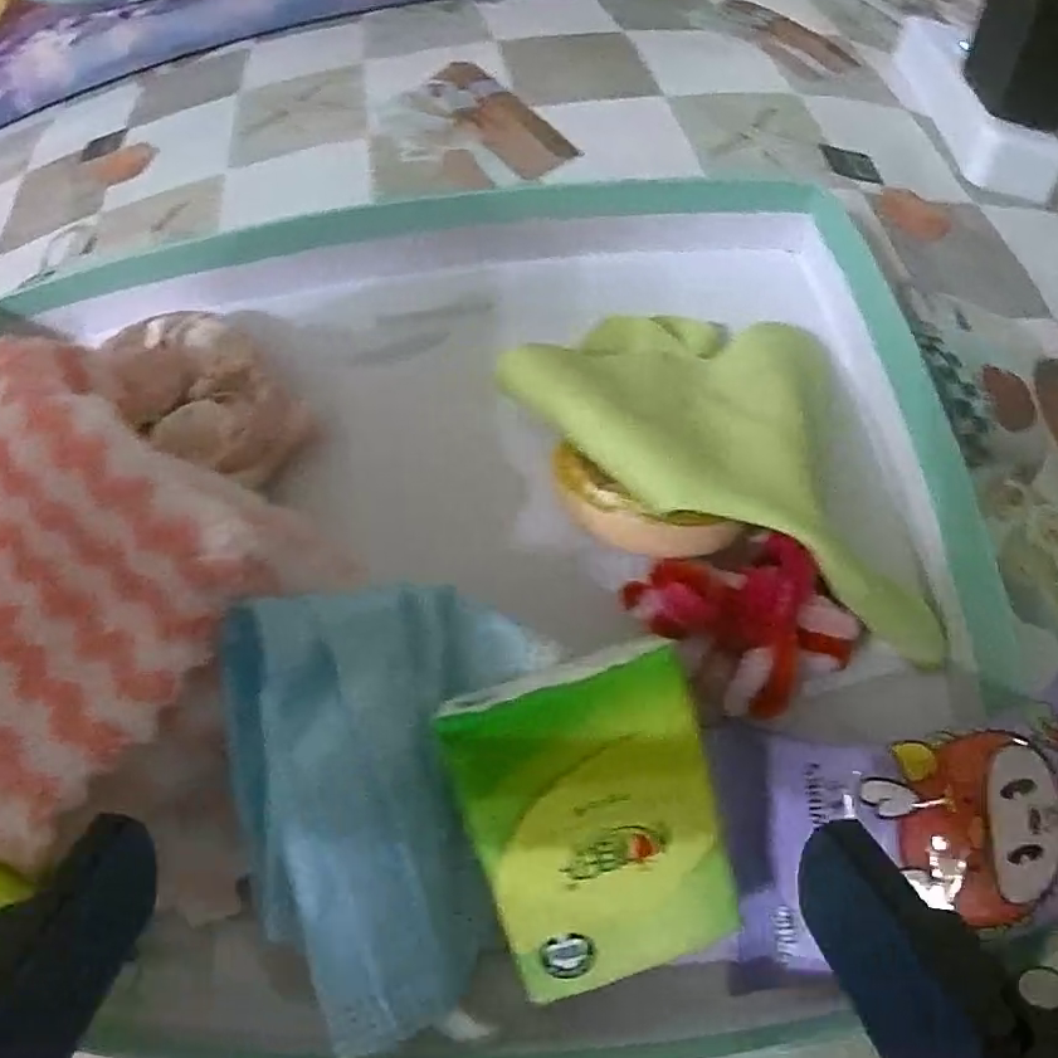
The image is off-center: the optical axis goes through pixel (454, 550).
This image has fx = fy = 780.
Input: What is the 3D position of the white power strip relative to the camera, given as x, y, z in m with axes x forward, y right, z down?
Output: 0.229, 0.227, -0.184
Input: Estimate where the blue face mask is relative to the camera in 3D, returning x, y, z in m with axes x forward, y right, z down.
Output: 0.138, -0.023, 0.036
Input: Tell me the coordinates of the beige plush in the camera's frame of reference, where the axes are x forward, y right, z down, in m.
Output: 0.208, -0.072, -0.057
